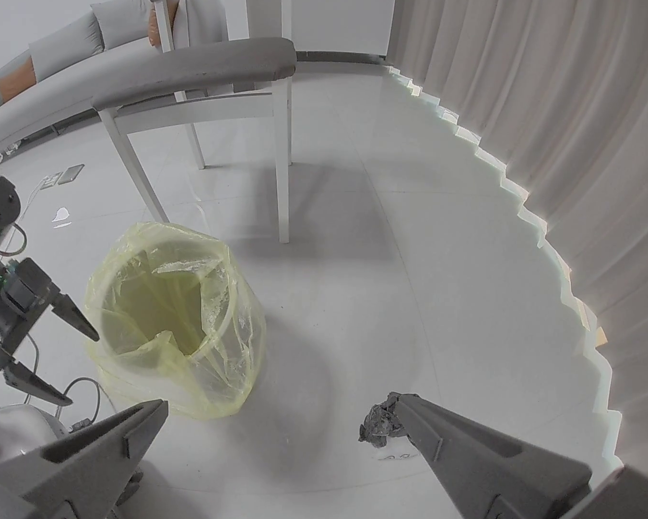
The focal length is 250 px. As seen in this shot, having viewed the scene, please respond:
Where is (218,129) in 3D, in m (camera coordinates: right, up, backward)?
(-0.475, 0.626, -1.037)

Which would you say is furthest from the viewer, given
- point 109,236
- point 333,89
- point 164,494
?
point 333,89

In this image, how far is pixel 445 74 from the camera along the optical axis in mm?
1281

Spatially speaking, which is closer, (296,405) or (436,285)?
(296,405)

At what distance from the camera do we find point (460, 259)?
0.727 meters

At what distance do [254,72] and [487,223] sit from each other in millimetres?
882

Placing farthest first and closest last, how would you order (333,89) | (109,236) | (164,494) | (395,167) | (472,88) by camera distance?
(333,89) > (472,88) > (395,167) > (109,236) > (164,494)

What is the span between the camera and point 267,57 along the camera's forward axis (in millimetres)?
341

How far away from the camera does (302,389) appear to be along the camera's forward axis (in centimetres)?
47.3

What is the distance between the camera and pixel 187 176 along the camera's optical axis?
824 mm

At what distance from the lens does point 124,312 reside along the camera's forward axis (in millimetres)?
309

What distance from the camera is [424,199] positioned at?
865 millimetres

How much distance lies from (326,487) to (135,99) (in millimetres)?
778

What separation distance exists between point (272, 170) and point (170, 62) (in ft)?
1.706

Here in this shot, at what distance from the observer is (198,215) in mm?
715

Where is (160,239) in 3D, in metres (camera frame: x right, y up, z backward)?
(-0.264, 0.036, -0.350)

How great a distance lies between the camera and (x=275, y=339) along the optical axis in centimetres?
52.8

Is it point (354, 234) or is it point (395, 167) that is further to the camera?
point (395, 167)

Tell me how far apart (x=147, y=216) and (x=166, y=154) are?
39.2 cm

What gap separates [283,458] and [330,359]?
8.85 inches

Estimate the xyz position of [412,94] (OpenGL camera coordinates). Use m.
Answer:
(0.649, 1.139, -1.555)

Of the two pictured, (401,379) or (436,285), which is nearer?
(401,379)

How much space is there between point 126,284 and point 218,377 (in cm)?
21.9
